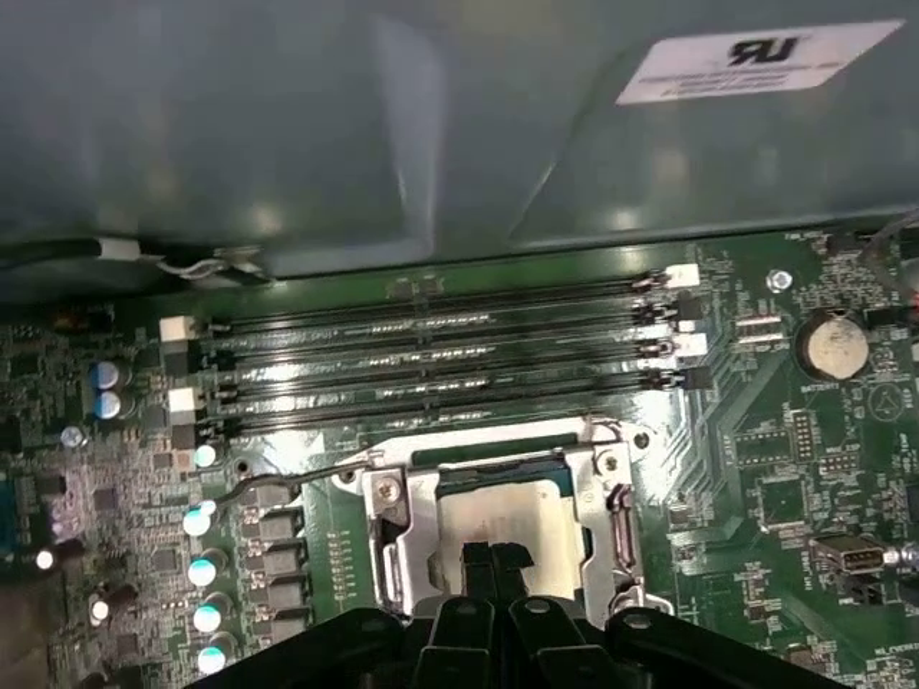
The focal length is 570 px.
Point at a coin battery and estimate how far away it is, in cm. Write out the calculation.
Pixel: (829, 346)
Endpoints: (807, 322), (858, 373)
Apparent size = √((858 − 807)² + (373 − 322)²) = 72 px
Actual size ≈ 2.2 cm
Depth = focal length × actual size / apparent size = 570 × 2.2 / 72 = 17.4 cm
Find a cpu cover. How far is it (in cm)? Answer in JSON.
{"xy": [409, 543], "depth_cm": 17.2}
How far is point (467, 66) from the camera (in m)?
0.07
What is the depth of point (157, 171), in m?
0.10
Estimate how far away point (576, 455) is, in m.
0.17
